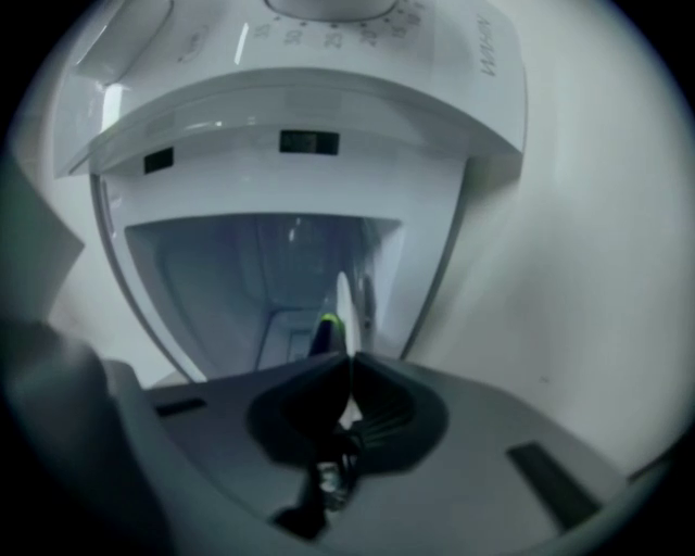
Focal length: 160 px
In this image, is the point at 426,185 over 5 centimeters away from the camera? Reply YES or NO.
YES

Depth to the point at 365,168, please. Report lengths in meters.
about 0.063 meters

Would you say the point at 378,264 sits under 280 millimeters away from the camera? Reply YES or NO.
YES

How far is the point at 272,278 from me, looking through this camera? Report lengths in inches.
about 13.8 inches

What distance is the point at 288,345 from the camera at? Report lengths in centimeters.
about 32.7 centimeters

